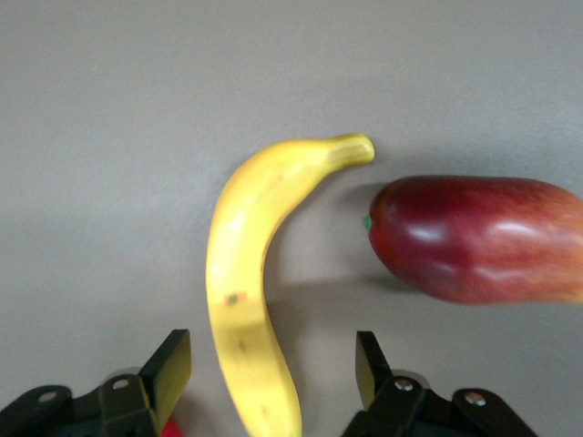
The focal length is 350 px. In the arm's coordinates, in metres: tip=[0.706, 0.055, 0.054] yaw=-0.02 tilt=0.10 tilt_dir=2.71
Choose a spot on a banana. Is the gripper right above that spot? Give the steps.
Banana: pixel (241, 291)
Spot straight below the gripper: (287, 315)
Offset right in the picture ≈ -0.019 m
Offset up in the picture ≈ 0.025 m
Picture right, in the arm's axes = (cos(yaw), sin(yaw)) = (cos(-0.02), sin(-0.02)) = (1.000, -0.020)
Picture up, in the arm's axes = (-sin(yaw), cos(yaw)) = (0.020, 1.000)
Move = offset right × picture right + offset up × picture up = -0.019 × (1.000, -0.020) + 0.025 × (0.020, 1.000) = (-0.018, 0.025) m
Goal = tip + move = (0.706, 0.055) + (-0.018, 0.025) = (0.688, 0.080) m
Distance to move = √((-0.018)² + 0.025²) = 0.031 m
Lined up (within 0.02 m)? 0.031 ≥ 0.02, so no
